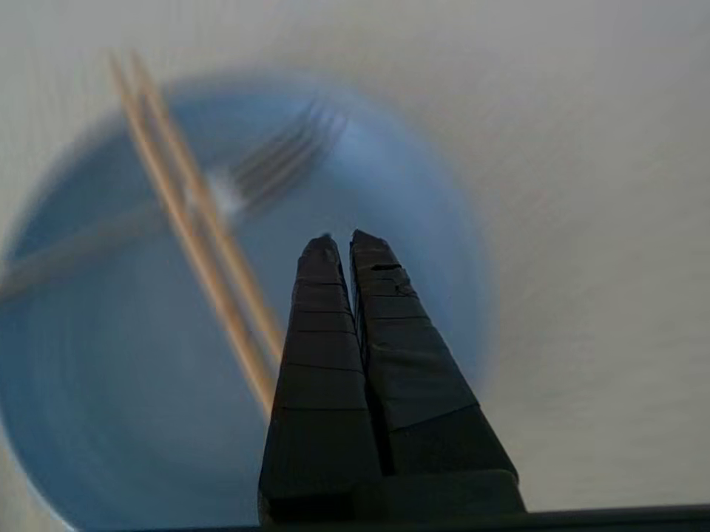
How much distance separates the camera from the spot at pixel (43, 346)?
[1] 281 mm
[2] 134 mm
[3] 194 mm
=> 3
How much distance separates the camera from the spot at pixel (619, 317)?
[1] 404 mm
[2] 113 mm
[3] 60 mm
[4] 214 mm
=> 4
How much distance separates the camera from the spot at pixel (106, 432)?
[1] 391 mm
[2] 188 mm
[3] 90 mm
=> 2
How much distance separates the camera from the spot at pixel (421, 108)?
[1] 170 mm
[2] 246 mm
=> 2
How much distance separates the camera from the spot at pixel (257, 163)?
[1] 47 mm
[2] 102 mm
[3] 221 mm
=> 3
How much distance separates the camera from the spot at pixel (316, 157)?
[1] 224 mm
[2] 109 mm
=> 1
